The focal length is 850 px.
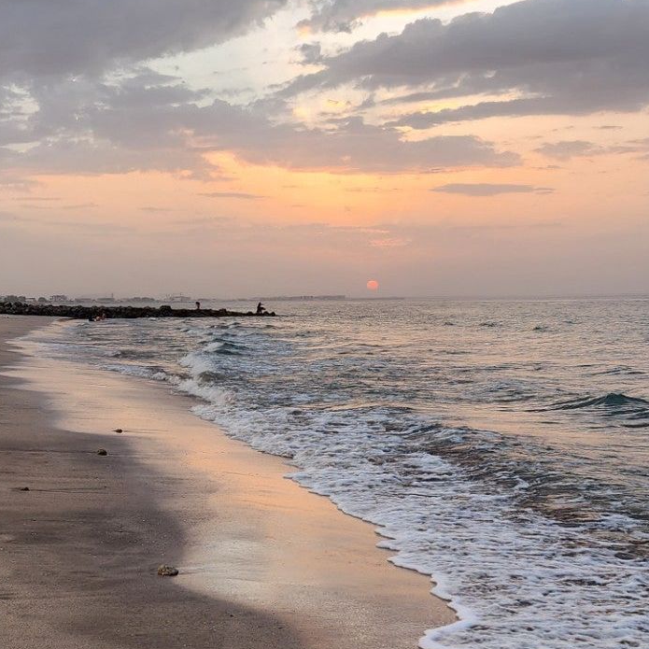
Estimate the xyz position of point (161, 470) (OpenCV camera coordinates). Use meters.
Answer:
(-1.83, 1.64, 9.42)

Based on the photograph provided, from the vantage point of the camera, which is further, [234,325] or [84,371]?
[234,325]

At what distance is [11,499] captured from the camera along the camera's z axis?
7.36 metres

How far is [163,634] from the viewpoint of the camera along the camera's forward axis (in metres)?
4.47

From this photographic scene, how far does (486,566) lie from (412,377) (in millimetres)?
16806

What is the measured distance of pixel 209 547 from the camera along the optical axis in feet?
21.0

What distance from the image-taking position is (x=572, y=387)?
2061 centimetres

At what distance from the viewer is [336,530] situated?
728 centimetres

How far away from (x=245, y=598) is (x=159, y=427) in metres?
8.05

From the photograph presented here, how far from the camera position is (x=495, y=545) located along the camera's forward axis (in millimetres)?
6925

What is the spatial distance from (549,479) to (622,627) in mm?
4653

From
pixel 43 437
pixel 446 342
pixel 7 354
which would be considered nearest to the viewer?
pixel 43 437

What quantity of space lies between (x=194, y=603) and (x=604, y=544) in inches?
146

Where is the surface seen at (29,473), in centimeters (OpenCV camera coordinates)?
(-300, 152, 853)

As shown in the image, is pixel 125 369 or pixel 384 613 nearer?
pixel 384 613

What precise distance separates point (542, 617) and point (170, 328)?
58849 millimetres

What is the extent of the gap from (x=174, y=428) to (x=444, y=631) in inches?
343

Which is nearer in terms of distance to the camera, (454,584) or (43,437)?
(454,584)

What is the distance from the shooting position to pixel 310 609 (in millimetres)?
5103

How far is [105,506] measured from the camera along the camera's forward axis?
7488 mm

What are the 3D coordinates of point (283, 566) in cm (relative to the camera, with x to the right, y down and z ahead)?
(-30, 175, 602)

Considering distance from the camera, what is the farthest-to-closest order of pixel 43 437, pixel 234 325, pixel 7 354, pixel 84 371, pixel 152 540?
pixel 234 325
pixel 7 354
pixel 84 371
pixel 43 437
pixel 152 540

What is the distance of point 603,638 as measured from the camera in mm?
4862
